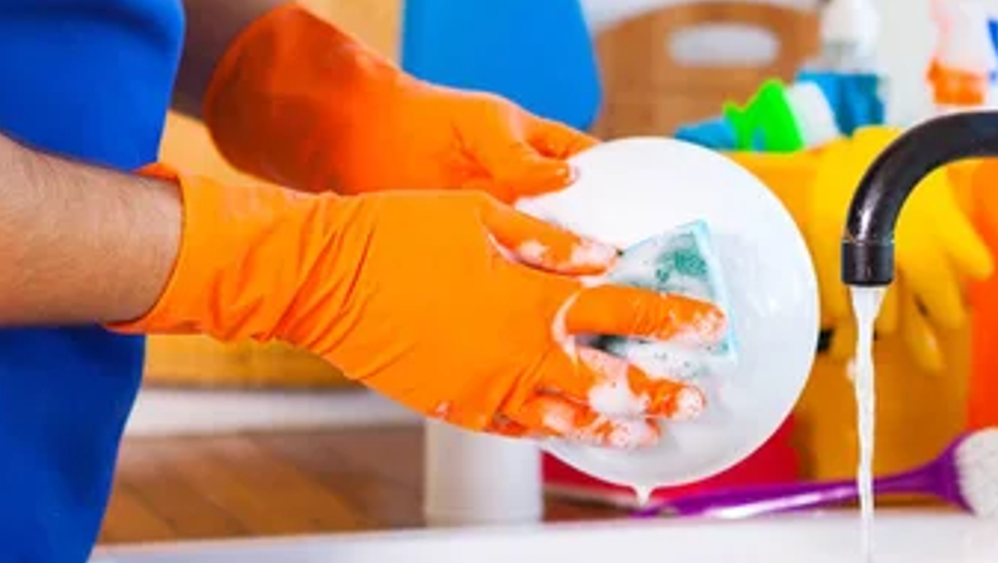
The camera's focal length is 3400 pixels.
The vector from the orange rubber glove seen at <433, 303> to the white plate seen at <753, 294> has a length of 0.15 metres.
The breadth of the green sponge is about 0.06 metres.
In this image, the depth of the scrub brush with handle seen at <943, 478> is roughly 1.93 metres.
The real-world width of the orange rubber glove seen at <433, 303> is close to 0.10 metres.
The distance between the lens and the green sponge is 1.51 metres.
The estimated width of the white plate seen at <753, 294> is 0.15 metres.
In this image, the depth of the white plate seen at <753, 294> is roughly 1.54 metres.
